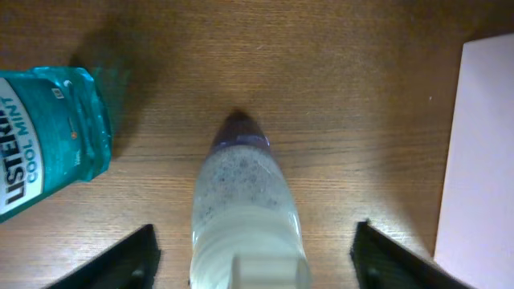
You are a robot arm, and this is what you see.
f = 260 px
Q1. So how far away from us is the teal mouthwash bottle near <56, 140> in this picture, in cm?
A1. Roughly 13.7 cm.

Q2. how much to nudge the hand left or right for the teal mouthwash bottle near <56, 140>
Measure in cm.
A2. 10.6 cm left, approximately.

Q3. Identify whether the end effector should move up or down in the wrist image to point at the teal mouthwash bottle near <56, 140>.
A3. In the picture, up.

